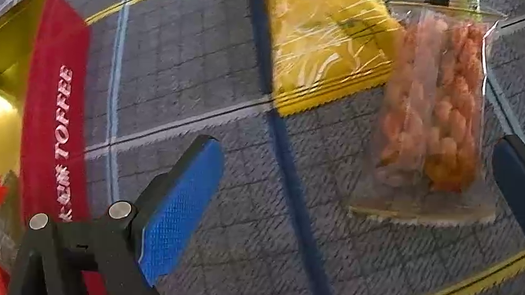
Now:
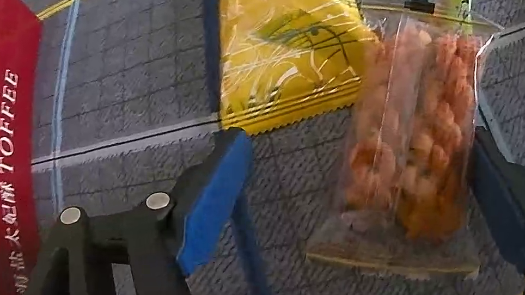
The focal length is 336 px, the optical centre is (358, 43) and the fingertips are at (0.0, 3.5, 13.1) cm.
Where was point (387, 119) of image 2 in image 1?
[414, 90]
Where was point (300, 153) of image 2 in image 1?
[342, 124]
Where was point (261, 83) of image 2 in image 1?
[307, 67]
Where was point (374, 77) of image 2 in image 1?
[402, 58]
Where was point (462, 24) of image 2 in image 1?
[473, 14]
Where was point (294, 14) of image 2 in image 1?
[334, 10]
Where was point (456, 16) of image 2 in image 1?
[467, 8]
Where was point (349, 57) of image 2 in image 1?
[381, 44]
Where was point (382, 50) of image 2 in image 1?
[408, 36]
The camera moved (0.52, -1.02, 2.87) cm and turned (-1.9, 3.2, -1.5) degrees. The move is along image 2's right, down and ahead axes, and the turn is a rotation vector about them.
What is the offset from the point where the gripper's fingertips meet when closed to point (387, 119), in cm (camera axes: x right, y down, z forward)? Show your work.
Match in image 1: (414, 90)
Lens distortion: small
Corrected for the turn = (414, 90) rotated by (1.9, -3.2, 1.5) degrees = (394, 80)
Shift in y = 80 - 119 = -39 px
Pixels from centre = 80 - 43 = 37 px
Depth = (focal length * move down - pixels from centre * move ahead) / shift = (336 * (-1.02) - 37 * 2.87) / (-39) = (-342.72 - 106.19) / (-39) = -448.91 / (-39) = 11.5 cm
Right of the camera = (x - centre x) * depth / focal length = (387 - 358) * 11.5 / 336 = 1.0 cm
Down from the camera = (y - centre y) * depth / focal length = (119 - 43) * 11.5 / 336 = 2.6 cm
Offset = (right, down, depth) - fingertips = (1.0, 2.6, 11.5) - (0.0, 3.5, 13.1) = (1.0, -0.9, -1.6) cm
Would closing now pinch that exact spot? maybe
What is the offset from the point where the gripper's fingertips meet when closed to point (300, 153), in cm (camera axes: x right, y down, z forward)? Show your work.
Match in image 1: (342, 124)
Lens distortion: too large to triangulate
Depth by eye ≈ 12.2 cm
Right of the camera ≈ -2.2 cm
Down from the camera ≈ 4.2 cm
Offset = (right, down, depth) - fingertips = (-2.2, 4.2, 12.2) - (0.0, 3.5, 13.1) = (-2.2, 0.7, -0.9) cm
Would closing now pinch that exact spot? maybe
